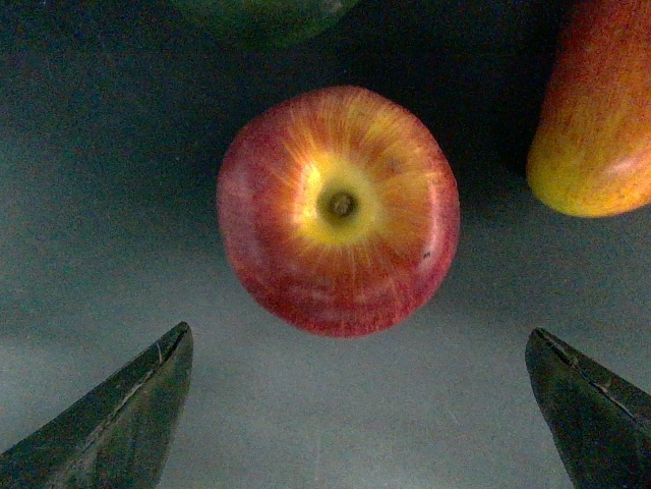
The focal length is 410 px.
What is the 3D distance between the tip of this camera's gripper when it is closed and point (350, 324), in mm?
12

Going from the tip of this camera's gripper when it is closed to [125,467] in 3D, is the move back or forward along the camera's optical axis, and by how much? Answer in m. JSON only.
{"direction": "back", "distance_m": 0.029}

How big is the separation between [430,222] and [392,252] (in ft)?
0.042

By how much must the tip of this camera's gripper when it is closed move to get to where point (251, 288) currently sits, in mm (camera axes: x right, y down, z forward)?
(-29, -11, 15)

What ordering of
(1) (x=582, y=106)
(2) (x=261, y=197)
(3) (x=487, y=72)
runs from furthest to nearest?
1. (3) (x=487, y=72)
2. (1) (x=582, y=106)
3. (2) (x=261, y=197)

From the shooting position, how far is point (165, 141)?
0.175 meters

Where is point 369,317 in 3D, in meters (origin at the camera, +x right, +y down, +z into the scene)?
(0.012, 0.019, 0.111)

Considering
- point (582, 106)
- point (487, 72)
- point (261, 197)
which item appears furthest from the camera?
point (487, 72)

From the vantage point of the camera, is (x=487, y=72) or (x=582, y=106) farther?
(x=487, y=72)

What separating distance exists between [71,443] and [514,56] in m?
0.192

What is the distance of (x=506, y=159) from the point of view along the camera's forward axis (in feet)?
0.557

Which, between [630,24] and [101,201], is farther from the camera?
[101,201]

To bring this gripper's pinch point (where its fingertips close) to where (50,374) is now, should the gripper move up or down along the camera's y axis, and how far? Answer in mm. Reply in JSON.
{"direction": "down", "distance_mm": 35}

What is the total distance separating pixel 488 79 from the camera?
16.7 centimetres

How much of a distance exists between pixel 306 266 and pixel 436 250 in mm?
35

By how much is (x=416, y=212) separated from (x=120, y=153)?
0.137 m

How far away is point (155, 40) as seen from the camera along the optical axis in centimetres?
17.2

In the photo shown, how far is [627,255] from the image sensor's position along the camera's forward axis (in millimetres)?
173

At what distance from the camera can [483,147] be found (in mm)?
170

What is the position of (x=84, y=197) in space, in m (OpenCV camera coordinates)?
(-0.107, -0.023, 0.179)

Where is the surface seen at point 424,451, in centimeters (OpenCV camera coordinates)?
(4.5, 9.2, 18.4)

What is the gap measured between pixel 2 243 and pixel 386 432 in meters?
0.195

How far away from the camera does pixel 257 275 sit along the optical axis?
111mm

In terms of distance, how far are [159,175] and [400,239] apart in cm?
11.9

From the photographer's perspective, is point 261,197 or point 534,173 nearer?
point 261,197

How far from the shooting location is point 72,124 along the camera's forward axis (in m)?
0.175

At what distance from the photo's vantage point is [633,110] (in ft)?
0.408
